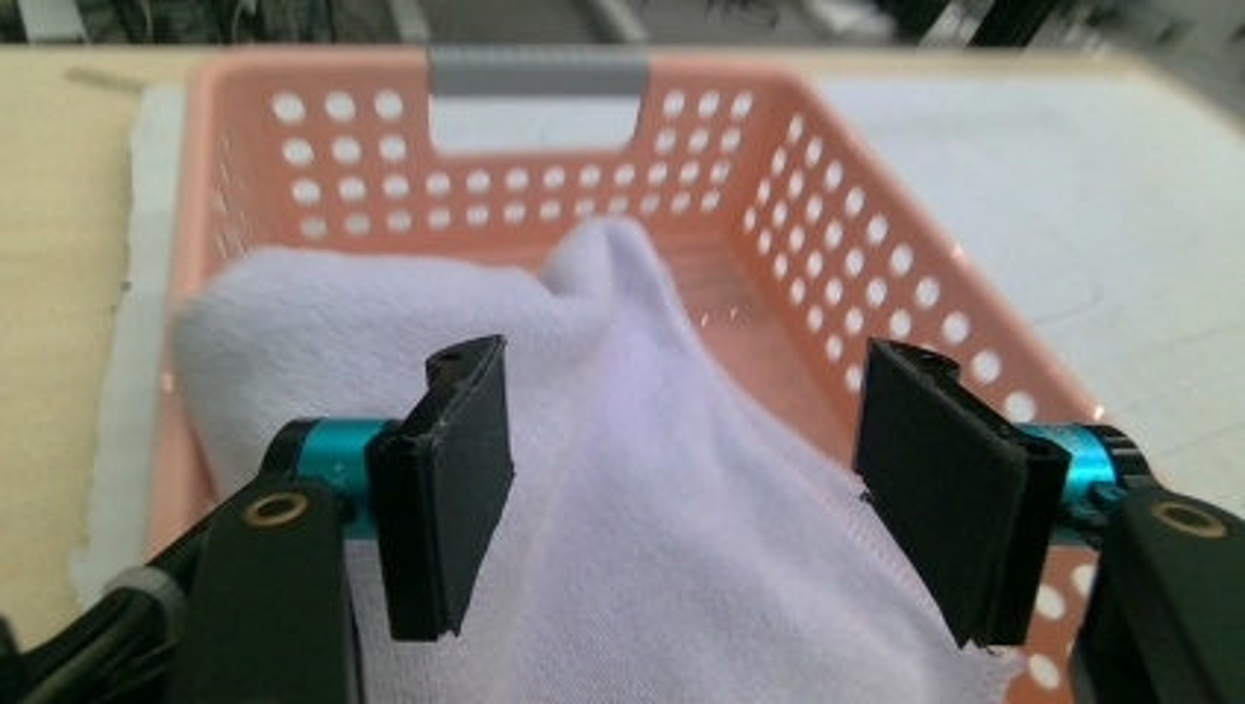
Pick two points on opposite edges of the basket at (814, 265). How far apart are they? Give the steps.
Physical span: about 23.8 cm
Edges: (189, 121), (1010, 311)
Apparent span = sqrt((1010 - 189)^2 + (311 - 121)^2) = 843 px
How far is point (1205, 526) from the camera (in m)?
0.060
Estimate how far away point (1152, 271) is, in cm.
37.7
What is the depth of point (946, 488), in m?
0.080
